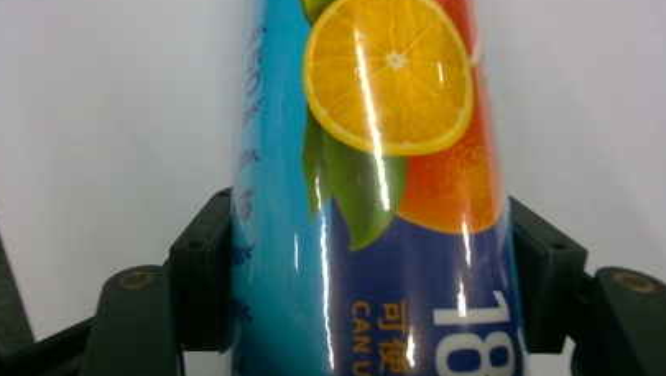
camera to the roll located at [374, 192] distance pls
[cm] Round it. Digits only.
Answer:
6
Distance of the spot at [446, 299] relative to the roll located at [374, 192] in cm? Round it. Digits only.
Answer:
2
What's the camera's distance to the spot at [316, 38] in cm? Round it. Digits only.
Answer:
7
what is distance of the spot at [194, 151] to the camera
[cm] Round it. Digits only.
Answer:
13
